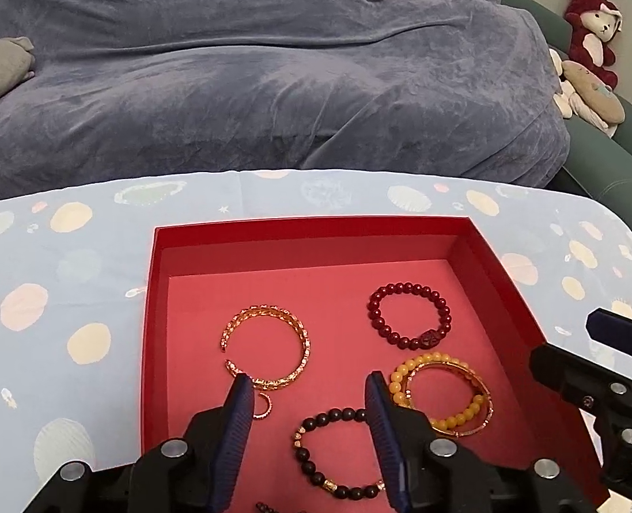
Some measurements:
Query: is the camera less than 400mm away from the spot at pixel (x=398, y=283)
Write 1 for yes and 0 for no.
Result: 1
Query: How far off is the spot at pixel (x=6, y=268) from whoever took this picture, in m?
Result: approx. 0.229m
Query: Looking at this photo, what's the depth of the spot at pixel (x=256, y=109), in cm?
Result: approx. 70.2cm
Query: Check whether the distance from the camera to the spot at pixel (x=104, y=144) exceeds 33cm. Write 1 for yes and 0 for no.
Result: 1
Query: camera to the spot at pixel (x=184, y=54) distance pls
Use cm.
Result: approx. 80.6cm
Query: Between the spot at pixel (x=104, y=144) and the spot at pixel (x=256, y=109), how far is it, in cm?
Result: approx. 33.3cm
